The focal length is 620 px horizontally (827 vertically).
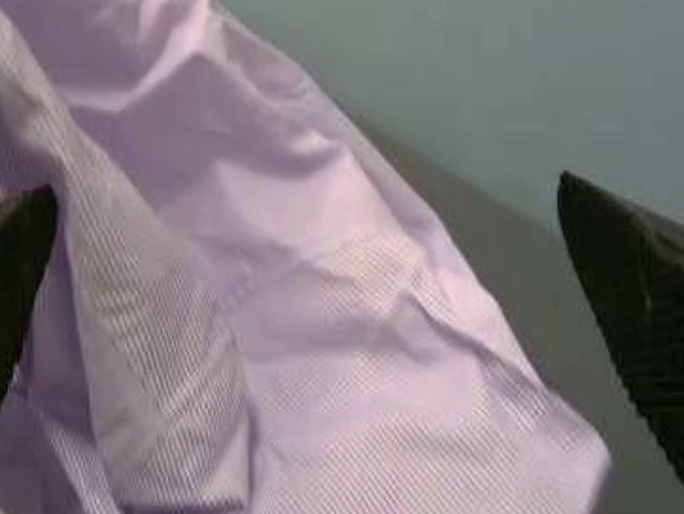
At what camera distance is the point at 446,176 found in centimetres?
63.9

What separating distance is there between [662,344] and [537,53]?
49.5 cm

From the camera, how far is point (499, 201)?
0.618 meters

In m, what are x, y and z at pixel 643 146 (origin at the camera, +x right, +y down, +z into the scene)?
(0.241, -0.069, 0.532)

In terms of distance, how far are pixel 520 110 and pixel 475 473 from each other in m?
0.377

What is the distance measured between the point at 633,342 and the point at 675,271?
1.4 cm

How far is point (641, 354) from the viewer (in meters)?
0.108

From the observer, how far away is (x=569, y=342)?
0.456m

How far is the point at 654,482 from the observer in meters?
0.372

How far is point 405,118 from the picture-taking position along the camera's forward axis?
0.670 meters

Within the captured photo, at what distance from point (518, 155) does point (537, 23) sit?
9.5cm

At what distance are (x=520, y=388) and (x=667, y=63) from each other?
315 millimetres

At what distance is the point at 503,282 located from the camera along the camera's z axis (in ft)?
1.669

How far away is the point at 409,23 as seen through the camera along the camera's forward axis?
2.073 ft

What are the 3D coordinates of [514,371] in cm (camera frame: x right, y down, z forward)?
(7.6, 3.8, 29.1)

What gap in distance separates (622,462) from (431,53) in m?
0.352

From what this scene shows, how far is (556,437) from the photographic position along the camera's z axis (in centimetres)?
27.1

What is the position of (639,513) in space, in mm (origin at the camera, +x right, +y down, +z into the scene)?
(155, 101, 355)
